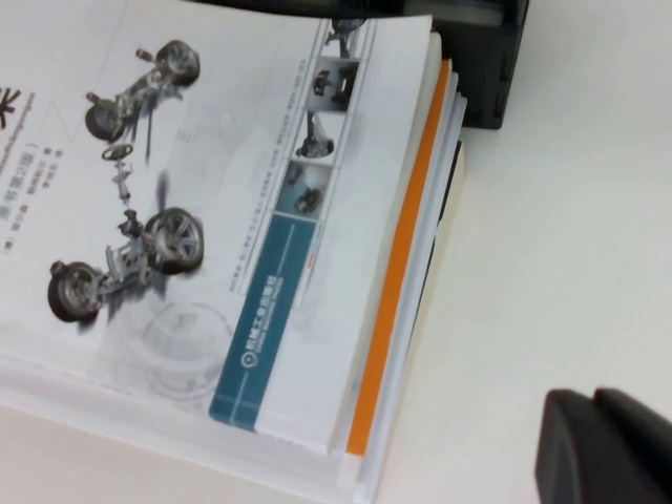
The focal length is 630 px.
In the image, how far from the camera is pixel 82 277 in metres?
0.293

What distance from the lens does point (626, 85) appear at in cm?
36.8

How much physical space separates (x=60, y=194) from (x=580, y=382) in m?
0.276

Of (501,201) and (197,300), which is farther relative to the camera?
(501,201)

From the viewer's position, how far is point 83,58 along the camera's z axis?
32.7 cm

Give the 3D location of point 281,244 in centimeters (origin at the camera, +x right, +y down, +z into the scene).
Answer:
(-2.3, -1.0, 28.1)

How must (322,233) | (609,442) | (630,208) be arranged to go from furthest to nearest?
(630,208)
(322,233)
(609,442)

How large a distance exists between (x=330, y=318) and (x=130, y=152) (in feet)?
0.423

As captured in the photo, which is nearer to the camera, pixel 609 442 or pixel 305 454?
pixel 609 442

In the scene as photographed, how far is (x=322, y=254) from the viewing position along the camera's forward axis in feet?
0.904

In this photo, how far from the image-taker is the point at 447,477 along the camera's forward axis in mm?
332

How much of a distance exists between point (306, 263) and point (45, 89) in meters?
0.168

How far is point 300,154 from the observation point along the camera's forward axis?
0.290 m

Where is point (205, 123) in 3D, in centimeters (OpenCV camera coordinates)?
(-6.2, -6.8, 30.5)

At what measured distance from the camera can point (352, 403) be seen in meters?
0.269

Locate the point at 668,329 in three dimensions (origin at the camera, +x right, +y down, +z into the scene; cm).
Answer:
(17.3, 3.3, 33.2)

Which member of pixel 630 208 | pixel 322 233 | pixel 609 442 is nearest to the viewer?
pixel 609 442

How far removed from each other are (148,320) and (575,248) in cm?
22.7

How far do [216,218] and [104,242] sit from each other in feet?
0.177

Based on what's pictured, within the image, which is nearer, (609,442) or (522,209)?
(609,442)

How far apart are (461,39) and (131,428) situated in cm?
23.8

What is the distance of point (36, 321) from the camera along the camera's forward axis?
0.292 meters

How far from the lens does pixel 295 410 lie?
0.261m
